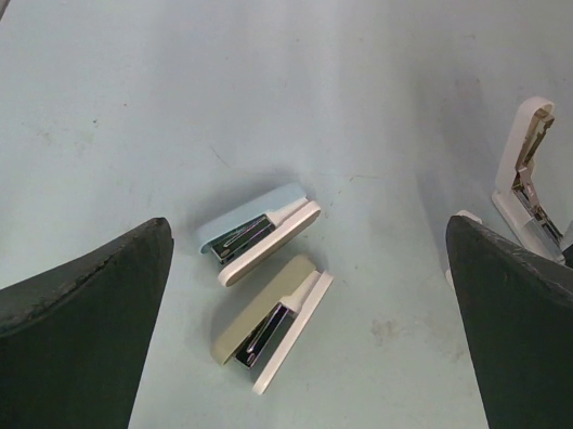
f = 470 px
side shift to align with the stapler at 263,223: Left by 4.1 centimetres
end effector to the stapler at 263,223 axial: 13.1 centimetres
